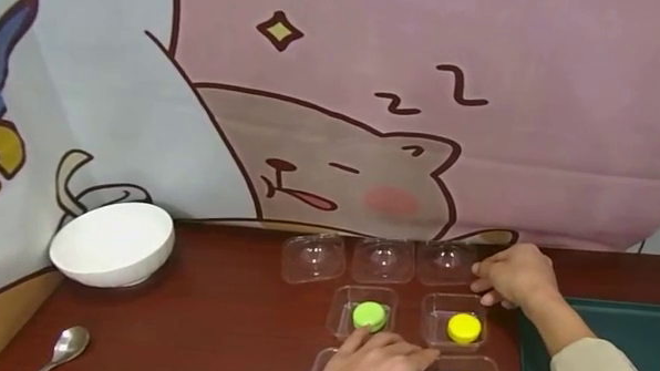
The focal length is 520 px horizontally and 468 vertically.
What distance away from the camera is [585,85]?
1.389 feet

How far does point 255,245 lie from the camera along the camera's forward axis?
713 mm

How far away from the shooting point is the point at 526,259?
52.4 centimetres

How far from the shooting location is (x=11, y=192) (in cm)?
57.8

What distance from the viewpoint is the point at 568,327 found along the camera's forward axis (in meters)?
0.426

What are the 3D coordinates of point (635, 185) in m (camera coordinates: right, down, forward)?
(0.313, -0.001, 0.493)

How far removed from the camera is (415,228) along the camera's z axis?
25.53 inches

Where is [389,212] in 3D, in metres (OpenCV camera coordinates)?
(0.071, 0.035, 0.622)

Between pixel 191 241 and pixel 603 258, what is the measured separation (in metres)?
0.582

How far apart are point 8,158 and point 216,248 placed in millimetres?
248

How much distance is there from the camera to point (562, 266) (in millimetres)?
722

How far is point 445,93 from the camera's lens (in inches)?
18.45

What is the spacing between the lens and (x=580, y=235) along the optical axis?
58.8 centimetres

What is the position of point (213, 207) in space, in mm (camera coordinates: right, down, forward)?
(-148, 33, 720)
